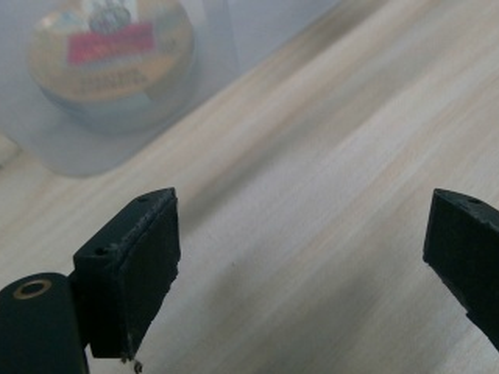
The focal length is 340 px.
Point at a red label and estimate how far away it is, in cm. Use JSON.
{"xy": [111, 43], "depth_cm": 14.5}
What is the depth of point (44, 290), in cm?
6.2
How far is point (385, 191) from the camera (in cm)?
14.2
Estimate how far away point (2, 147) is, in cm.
16.0
